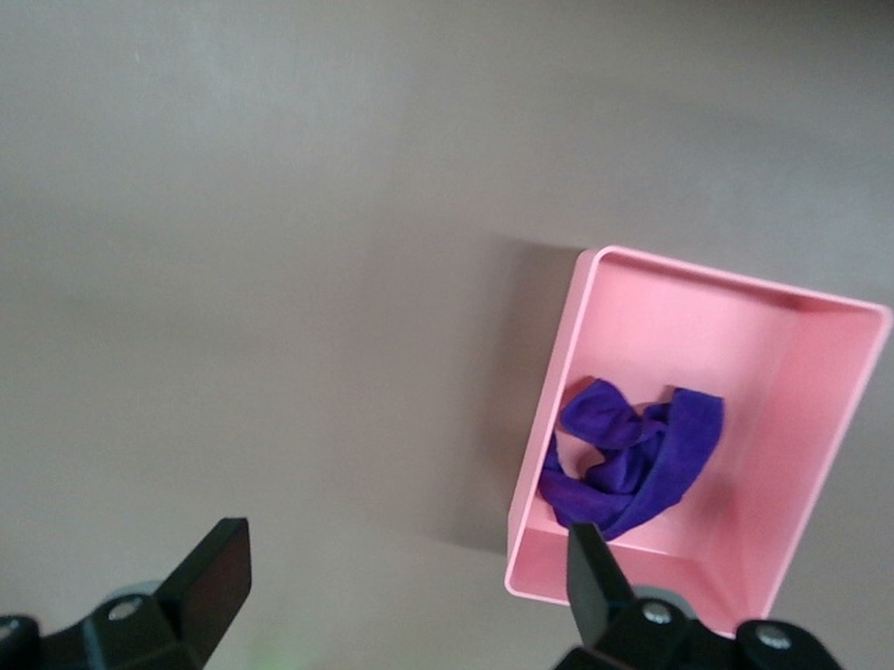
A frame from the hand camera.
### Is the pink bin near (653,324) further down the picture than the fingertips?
no

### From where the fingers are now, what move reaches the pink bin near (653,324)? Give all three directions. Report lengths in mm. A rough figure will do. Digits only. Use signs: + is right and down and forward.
212, -30, 367

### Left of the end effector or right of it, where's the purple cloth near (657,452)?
right

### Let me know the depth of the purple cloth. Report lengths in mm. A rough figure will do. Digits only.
514

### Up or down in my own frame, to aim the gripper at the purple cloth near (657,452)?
down

